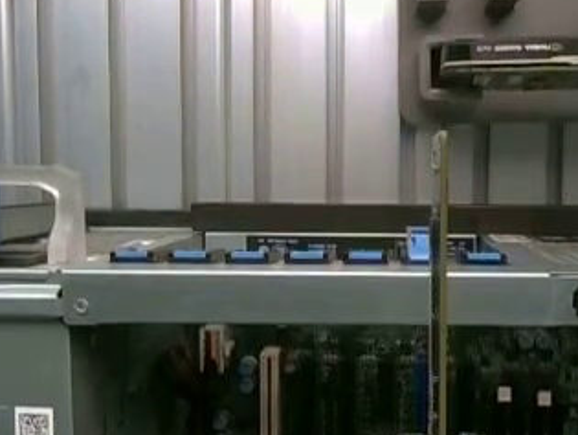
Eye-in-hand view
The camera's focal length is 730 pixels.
What's the depth of the point at x=48, y=289 in this frame? Answer: 24 centimeters
Okay, the point at x=311, y=298 versus the point at x=402, y=81: which one's closer to the camera? Answer: the point at x=311, y=298
Say the depth of the point at x=553, y=419. Answer: 36 centimeters
Depth reading at the point at x=257, y=278? Answer: 23 centimeters
Nearer to camera: the point at x=50, y=423, or the point at x=340, y=10? Answer: the point at x=50, y=423
How far apart, point to point, are the point at x=553, y=419 and the point at x=340, y=10? Answer: 24 centimeters
What is the distance between the point at x=48, y=289 and the point at x=402, y=81, measured point to point? Answer: 22 centimeters
What's the distance between the point at x=257, y=278 and the point at x=311, y=298? Answer: 2 centimeters
